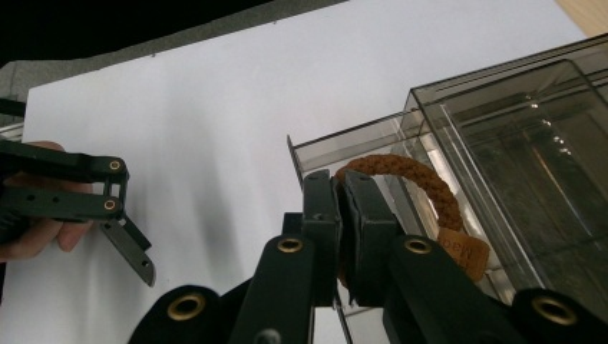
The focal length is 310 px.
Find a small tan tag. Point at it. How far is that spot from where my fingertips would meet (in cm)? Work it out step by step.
Where the fingertips would meet: pixel (328, 190), depth ~ 11.2 cm
Small tan tag: pixel (468, 248), depth ~ 8.1 cm
Forward = object depth - fingertip depth = 8.1 - 11.2 = -3.1 cm
Right of the fingertips ~ 3.4 cm
Down from the fingertips ~ 1.4 cm
Straight-line distance = sqrt(forward**2 + right**2 + down**2) = sqrt((-3.1)**2 + 3.4**2 + 1.4**2) = 4.8 cm
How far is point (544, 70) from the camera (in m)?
0.142
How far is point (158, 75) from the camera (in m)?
0.301
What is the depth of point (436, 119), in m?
0.137
